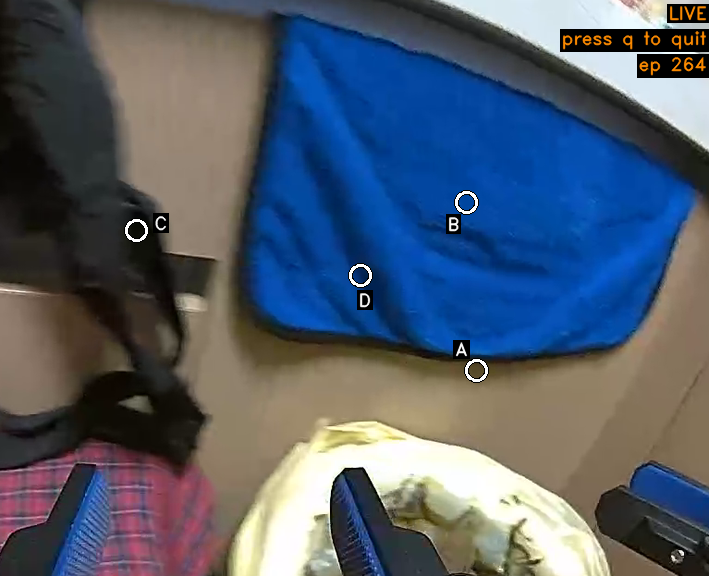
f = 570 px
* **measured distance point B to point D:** 75 mm
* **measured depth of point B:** 320 mm
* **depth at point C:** 246 mm
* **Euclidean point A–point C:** 260 mm
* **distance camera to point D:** 315 mm
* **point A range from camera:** 404 mm
